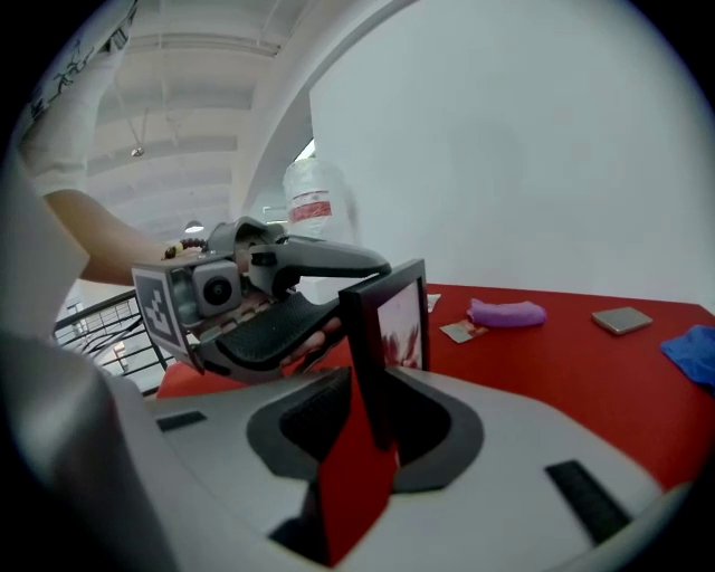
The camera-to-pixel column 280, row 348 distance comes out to 8.7cm.
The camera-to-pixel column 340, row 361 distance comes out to 26.1cm.
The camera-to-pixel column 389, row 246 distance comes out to 70.1cm.
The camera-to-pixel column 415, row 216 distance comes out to 58.1cm.
